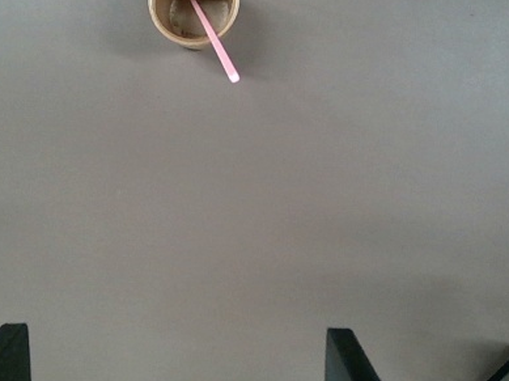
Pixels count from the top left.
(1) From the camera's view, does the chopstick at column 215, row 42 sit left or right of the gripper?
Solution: right
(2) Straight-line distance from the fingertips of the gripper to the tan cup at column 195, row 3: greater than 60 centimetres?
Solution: nope
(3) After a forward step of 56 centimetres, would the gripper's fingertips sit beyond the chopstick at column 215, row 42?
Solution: yep
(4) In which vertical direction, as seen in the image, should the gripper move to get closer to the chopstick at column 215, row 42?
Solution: up
